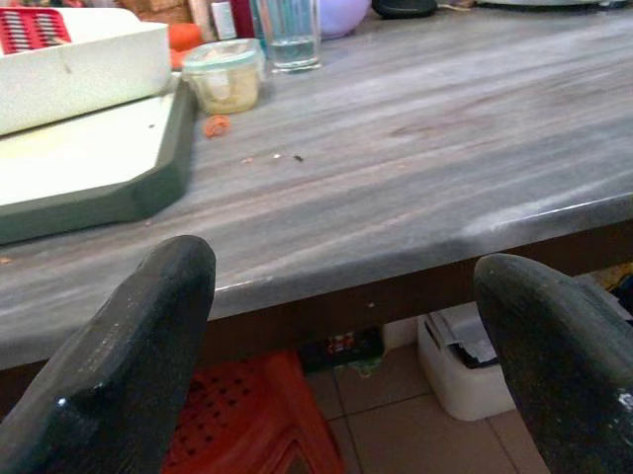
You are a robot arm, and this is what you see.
Query: Measure how far the surface at (x=548, y=437) and the surface at (x=80, y=50) are from each other.
Result: 33.9 centimetres.
Query: distance from camera to the surface at (x=198, y=334)?
Result: 8.8 centimetres.
Query: How much greater is the camera distance to the surface at (x=236, y=22) than to the surface at (x=196, y=168)?
Result: 34.6 centimetres.
Query: How far is the surface at (x=236, y=22) to the surface at (x=196, y=168)?
Result: 44.5 centimetres.
Query: Checking: how far is the surface at (x=552, y=416) from the surface at (x=249, y=315)?
Result: 11.2 centimetres.
Query: What's the depth of the surface at (x=552, y=416) in this frame?
Result: 7.1 centimetres.
Query: What's the distance to the surface at (x=80, y=50) from the camera position?
Result: 27.9 centimetres.
